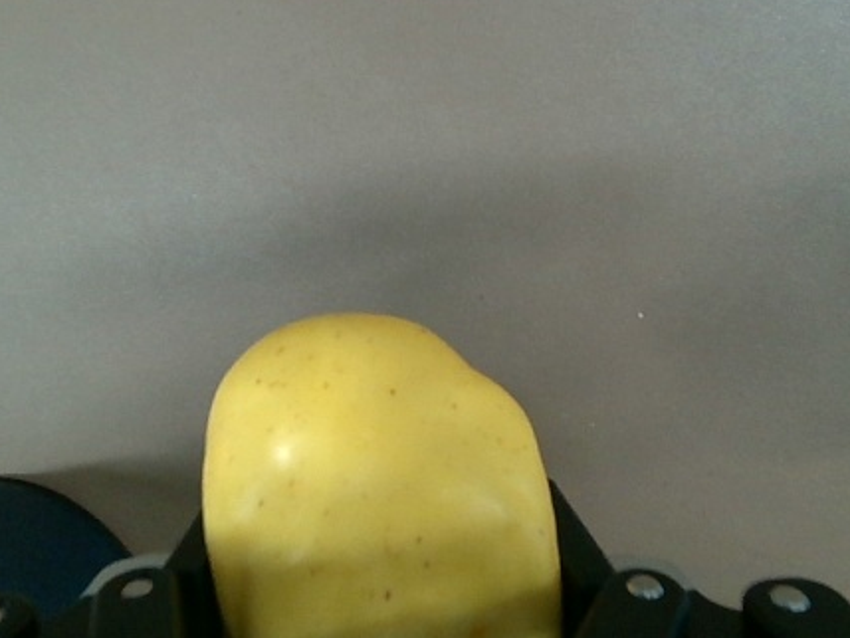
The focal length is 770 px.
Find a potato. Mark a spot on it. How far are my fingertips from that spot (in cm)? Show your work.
Where the fingertips would meet: at (392, 508), depth ≈ 16.4 cm
Potato: at (383, 531), depth ≈ 11.2 cm
Forward = object depth - fingertip depth = 11.2 - 16.4 = -5.2 cm
Right of the fingertips ≈ 0.2 cm
Down from the fingertips ≈ -1.6 cm
Distance = sqrt(forward^2 + right^2 + down^2) = sqrt((-5.2)^2 + 0.2^2 + (-1.6)^2) = 5.4 cm
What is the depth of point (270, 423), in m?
0.120
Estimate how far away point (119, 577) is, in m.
0.116
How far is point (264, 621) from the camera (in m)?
0.112
